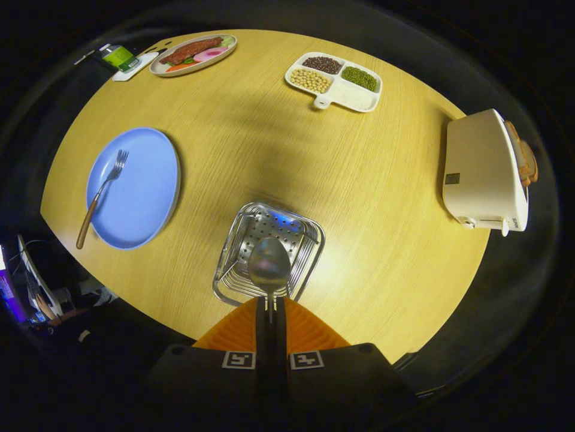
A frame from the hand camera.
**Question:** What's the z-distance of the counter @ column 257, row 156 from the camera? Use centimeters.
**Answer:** 25.5 cm

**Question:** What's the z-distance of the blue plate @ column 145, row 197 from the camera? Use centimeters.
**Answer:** 24.4 cm

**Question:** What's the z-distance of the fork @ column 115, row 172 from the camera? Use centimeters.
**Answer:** 23.7 cm

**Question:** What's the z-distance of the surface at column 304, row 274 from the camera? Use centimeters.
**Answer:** 25.7 cm

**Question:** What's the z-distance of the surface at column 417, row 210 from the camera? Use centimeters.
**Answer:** 25.7 cm

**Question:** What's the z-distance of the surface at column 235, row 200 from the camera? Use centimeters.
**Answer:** 25.4 cm

